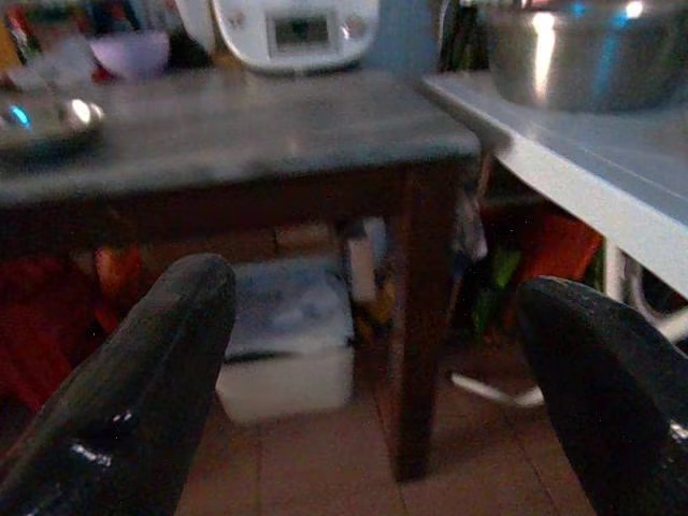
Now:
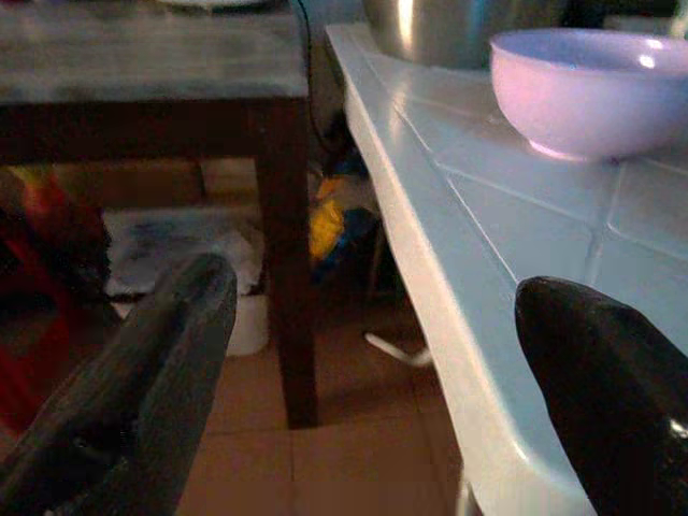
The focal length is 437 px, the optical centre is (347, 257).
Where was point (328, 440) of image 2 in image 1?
[439, 492]
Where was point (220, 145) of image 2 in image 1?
[379, 205]
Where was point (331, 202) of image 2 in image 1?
hidden
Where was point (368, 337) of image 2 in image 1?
[454, 377]
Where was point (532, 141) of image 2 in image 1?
out of view
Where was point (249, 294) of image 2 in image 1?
[346, 345]
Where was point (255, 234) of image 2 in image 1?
[338, 284]
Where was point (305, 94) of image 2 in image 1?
[472, 150]
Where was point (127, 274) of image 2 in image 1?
hidden
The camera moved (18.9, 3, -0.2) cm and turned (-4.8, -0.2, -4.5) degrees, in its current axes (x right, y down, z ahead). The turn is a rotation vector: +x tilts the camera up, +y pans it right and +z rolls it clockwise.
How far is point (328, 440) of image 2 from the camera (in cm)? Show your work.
Match in image 1: (439, 492)
Lens distortion: small
With the camera's turn undone = (439, 492) rotated by (4.8, 0.2, 4.5) degrees = (420, 453)
Shift in x = 420 - 328 = 92 px
Pixels from centre = 420 - 347 = 73 px
Depth = (focal length * move right - pixels from centre * move ahead) / shift = (437 * 18.9 - 73 * (-0.2)) / 92 = (8259.3 - (-14.6)) / 92 = 8273.9 / 92 = 89.9 cm
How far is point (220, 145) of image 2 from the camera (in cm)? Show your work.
Match in image 1: (379, 205)
Lens distortion: small
With the camera's turn undone = (379, 205) rotated by (4.8, 0.2, 4.5) degrees = (386, 170)
Shift in x = 386 - 220 = 166 px
Pixels from centre = 386 - 347 = 39 px
Depth = (focal length * move right - pixels from centre * move ahead) / shift = (437 * 18.9 - 39 * (-0.2)) / 166 = (8259.3 - (-7.8)) / 166 = 8267.1 / 166 = 49.8 cm
